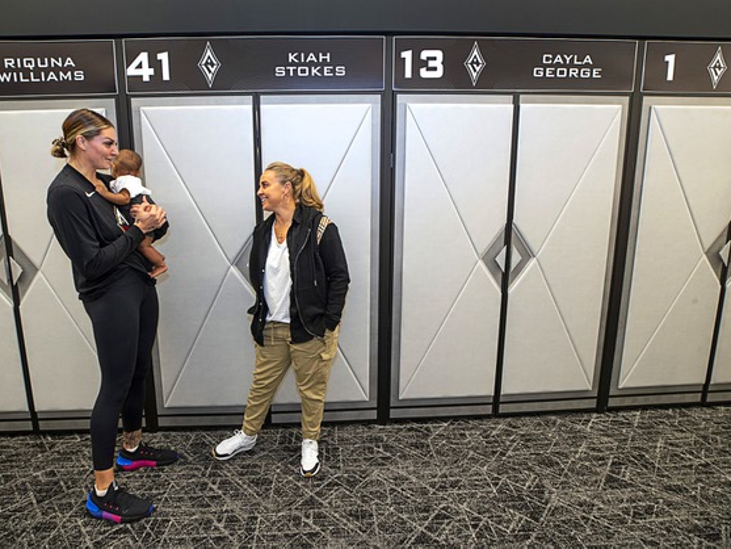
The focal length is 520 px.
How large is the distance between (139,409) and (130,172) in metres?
1.23

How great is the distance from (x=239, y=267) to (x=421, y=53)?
157 centimetres

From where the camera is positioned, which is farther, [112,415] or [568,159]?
[568,159]

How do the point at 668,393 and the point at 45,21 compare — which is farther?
the point at 668,393

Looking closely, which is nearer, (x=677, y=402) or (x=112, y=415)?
(x=112, y=415)

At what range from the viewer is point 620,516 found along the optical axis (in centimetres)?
246

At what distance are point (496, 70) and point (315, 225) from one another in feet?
4.47

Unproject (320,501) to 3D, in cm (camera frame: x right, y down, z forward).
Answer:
(-22, 111, 255)

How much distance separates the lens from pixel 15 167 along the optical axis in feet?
9.28

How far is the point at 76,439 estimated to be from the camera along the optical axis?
3095mm

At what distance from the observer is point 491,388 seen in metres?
3.31

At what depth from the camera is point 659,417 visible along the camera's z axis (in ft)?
11.1

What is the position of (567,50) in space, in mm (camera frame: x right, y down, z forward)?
(1131, -1254, 2937)

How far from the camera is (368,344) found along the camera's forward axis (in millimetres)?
3162

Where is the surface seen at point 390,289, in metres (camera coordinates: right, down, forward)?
(0.15, 0.09, 3.11)

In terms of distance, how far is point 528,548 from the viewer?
2.27 metres

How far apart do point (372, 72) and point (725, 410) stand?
10.3ft

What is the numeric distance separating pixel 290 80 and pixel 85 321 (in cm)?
181

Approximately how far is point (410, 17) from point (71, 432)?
3111mm

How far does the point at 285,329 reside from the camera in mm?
2698

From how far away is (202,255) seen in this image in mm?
2985
